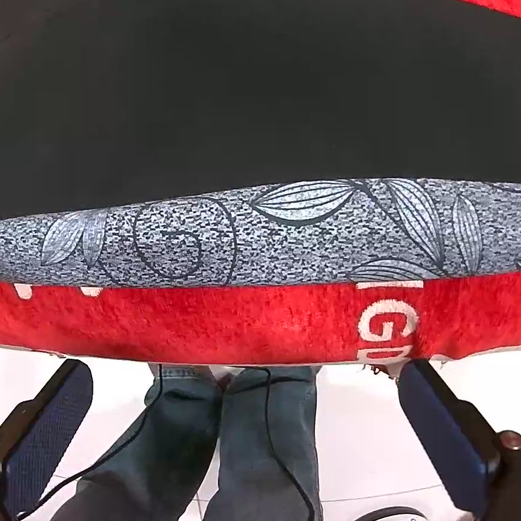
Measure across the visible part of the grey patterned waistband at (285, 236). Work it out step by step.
Real size ~ 4.6 cm
Edge pixels: (283, 184), (287, 284)
Size in the image = sqrt((287 - 283)**2 + (284 - 184)**2) = 100 px
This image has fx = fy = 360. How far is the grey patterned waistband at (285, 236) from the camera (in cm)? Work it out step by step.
Depth = focal length * real size / size in the image = 360 * 4.6 / 100 = 16.6 cm
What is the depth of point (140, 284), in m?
0.175
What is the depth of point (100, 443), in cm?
71.8
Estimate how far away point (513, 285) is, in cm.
17.3
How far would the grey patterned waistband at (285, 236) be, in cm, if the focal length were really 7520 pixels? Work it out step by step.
Depth = focal length * real size / size in the image = 7520 * 4.6 / 100 = 345.9 cm
